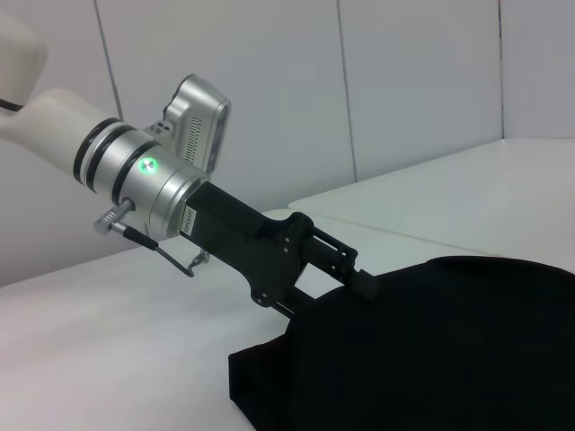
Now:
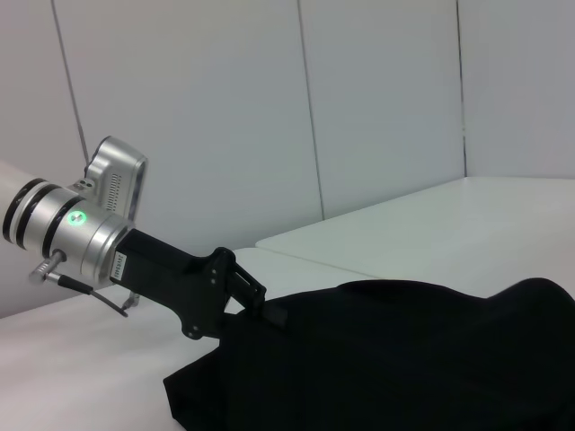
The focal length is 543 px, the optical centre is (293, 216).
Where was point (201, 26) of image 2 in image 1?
out of view
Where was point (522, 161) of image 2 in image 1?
[563, 122]
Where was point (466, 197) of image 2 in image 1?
[504, 158]
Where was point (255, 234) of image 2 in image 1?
[287, 195]
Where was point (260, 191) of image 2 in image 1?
[292, 152]
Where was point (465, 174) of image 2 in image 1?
[503, 136]
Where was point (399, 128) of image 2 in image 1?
[435, 88]
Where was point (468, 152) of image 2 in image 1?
[506, 113]
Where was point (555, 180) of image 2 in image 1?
out of view
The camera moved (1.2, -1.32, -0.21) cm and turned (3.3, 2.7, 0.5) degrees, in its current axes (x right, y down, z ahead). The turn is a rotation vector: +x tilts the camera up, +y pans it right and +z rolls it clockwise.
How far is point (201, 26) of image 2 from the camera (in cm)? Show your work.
Match in image 1: out of view, so can't triangulate
Depth ≈ 82.7 cm
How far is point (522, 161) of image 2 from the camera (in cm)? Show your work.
Match in image 1: (563, 122)
Lens distortion: small
With the camera's turn undone = (563, 122) rotated by (-3.3, -2.7, -0.5) degrees = (529, 153)
Disparity in y = 153 - 161 = -8 px, too small to triangulate
Depth ≈ 108.0 cm
